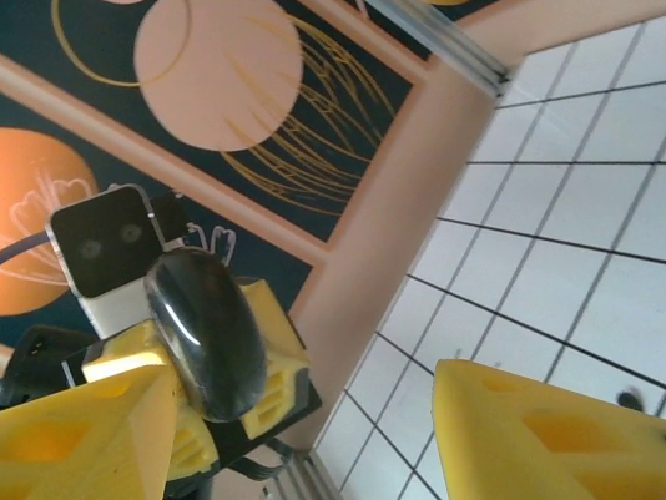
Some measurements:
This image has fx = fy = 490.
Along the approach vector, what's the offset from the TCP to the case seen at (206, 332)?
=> ~2.4 cm.
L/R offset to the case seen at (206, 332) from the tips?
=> Left by 2.3 cm.
